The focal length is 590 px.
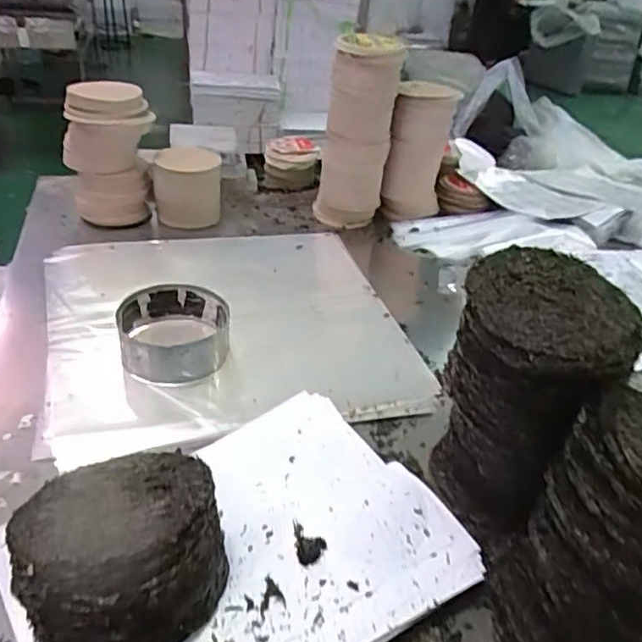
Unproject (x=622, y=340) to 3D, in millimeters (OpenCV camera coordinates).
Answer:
(322, 20, 632)

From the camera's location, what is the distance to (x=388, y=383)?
1.001 m

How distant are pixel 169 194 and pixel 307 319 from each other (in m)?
0.482

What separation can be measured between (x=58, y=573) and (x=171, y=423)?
37.1 centimetres

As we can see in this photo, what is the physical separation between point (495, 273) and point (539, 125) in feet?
5.007

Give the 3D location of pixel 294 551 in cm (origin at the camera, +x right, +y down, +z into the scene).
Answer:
(-3.1, 26.5, 68.1)

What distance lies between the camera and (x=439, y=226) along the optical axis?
1490mm

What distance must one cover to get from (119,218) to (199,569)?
0.974m

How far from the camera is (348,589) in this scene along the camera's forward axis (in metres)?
0.660

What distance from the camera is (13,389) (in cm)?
93.5

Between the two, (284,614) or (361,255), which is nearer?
(284,614)

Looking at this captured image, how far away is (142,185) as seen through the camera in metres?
1.376

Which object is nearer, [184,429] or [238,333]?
[184,429]

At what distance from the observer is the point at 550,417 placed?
0.681 meters

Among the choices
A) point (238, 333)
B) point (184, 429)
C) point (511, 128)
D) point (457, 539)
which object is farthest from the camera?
point (511, 128)

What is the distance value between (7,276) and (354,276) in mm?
1321

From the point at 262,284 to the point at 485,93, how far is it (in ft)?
4.173

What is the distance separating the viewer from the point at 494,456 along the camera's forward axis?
73.5cm

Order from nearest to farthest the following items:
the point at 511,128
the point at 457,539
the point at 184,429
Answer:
the point at 457,539, the point at 184,429, the point at 511,128

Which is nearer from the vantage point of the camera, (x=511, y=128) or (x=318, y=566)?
(x=318, y=566)

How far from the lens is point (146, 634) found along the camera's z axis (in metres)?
0.549

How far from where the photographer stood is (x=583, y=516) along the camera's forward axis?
56.9cm

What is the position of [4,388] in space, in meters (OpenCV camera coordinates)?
(-0.498, 0.106, 0.937)
